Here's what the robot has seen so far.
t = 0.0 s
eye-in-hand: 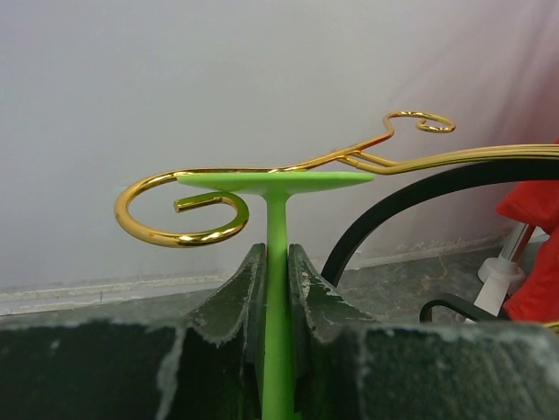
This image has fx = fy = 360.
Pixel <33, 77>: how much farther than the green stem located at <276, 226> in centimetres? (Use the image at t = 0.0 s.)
16.8 cm.
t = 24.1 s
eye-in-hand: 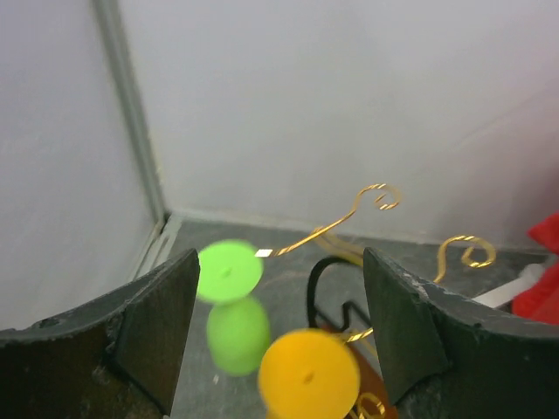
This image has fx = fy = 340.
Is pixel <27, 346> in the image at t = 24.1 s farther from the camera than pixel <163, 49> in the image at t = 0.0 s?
No.
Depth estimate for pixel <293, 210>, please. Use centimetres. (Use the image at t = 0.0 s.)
45.2 cm.
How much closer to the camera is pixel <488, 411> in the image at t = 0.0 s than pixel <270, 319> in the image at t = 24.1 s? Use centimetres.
55.4 cm.
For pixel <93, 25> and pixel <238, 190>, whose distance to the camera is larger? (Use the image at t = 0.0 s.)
Pixel <93, 25>.
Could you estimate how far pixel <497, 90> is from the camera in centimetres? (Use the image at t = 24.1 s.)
51.4 cm.
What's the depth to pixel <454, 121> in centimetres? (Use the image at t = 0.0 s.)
47.5 cm.
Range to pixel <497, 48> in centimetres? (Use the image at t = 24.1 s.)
47.6 cm.
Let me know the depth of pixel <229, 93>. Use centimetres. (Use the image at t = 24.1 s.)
57.6 cm.
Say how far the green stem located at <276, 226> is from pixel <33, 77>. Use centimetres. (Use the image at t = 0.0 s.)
29.4 cm.
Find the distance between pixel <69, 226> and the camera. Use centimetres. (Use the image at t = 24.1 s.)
49.0 cm.
